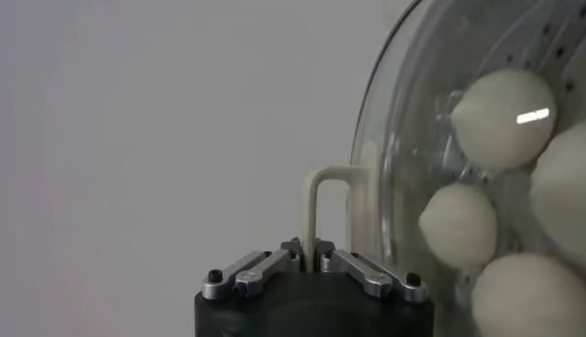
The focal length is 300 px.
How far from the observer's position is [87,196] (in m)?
0.500

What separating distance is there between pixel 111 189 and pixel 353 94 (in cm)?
44.1

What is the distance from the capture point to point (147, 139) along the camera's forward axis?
20.23 inches

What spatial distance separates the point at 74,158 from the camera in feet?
1.657

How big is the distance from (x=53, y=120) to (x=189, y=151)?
0.788 ft

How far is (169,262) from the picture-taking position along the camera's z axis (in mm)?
495

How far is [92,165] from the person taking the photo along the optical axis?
505 millimetres

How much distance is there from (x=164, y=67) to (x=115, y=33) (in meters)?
0.110

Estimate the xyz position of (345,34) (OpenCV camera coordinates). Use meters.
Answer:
(0.090, -0.239, 0.528)

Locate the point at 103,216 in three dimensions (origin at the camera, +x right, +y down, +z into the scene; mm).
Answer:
(-320, 77, 498)

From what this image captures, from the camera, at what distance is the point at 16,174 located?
1.637 feet

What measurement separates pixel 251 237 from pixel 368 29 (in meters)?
0.413

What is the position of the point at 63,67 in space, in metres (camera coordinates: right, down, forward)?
(-0.403, -0.179, 0.520)

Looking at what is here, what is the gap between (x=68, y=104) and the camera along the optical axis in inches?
20.22

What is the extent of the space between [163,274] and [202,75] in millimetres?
342

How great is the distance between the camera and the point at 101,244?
0.496 metres

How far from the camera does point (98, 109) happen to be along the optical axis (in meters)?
0.515

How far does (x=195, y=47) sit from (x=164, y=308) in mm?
447
